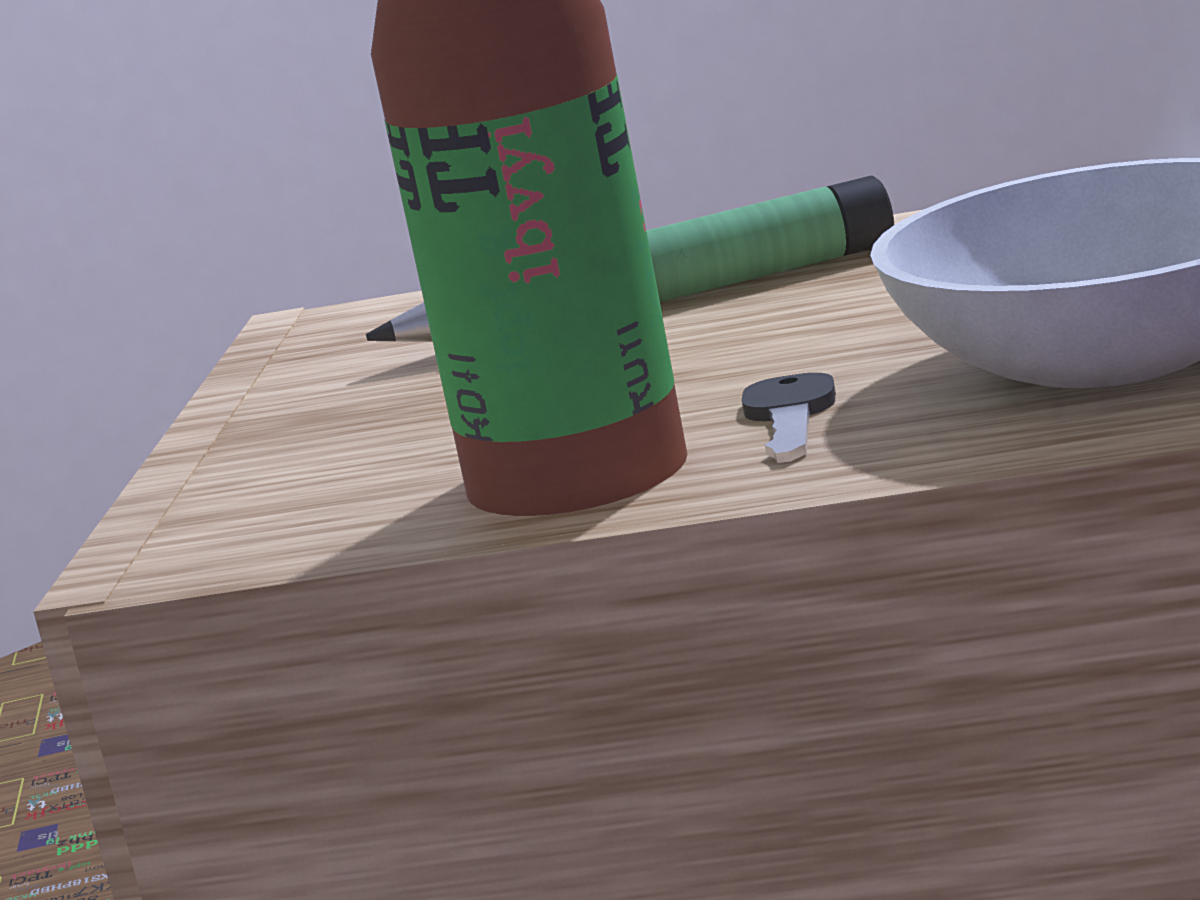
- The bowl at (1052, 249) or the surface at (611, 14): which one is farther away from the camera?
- The surface at (611, 14)
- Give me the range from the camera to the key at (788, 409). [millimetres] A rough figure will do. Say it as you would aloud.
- Four hundred ninety-eight millimetres
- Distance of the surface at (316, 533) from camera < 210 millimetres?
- No
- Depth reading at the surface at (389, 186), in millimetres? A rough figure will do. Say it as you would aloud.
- Four thousand one hundred ninety-nine millimetres
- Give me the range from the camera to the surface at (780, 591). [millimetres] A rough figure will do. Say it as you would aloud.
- Four hundred fifty-eight millimetres
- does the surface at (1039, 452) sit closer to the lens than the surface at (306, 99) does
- Yes
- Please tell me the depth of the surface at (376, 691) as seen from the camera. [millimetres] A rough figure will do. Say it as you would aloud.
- Four hundred seventy-one millimetres
